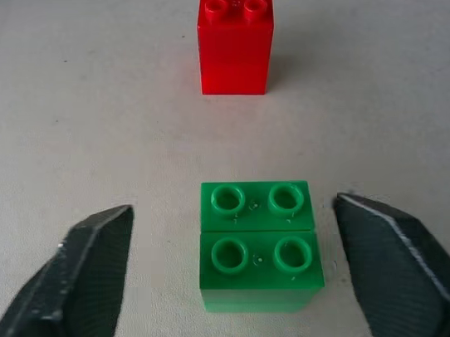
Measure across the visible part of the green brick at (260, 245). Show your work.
True size ≈ 3.1 cm
Endpoints: (200, 247), (317, 245)
Apparent size = √((317 - 200)² + (247 - 245)²) = 117 px
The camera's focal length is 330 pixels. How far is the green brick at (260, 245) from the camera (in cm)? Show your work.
Distance = focal length × true size / apparent size = 330 × 3.1 / 117 = 8.7 cm
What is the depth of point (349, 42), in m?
0.165
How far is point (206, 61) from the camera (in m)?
0.146
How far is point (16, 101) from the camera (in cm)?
16.1
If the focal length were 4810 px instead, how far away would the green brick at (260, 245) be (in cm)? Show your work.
Distance = focal length × true size / apparent size = 4810 × 3.1 / 117 = 127.4 cm
